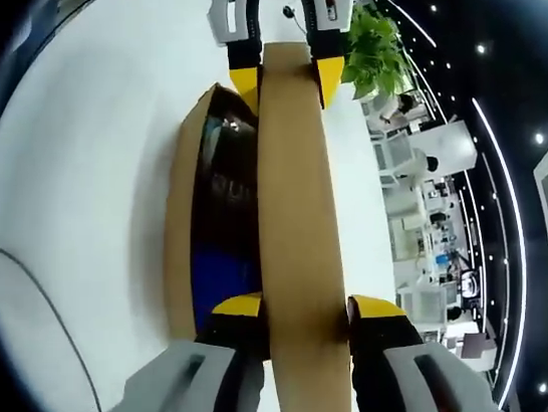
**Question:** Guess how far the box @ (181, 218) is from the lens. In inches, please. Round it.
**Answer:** approx. 7 inches

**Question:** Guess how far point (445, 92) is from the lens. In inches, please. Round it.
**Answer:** approx. 142 inches

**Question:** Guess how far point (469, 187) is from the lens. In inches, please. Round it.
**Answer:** approx. 153 inches

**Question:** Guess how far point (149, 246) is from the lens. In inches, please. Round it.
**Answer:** approx. 8 inches

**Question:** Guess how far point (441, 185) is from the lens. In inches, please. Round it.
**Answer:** approx. 179 inches

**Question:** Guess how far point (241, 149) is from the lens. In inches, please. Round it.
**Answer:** approx. 9 inches

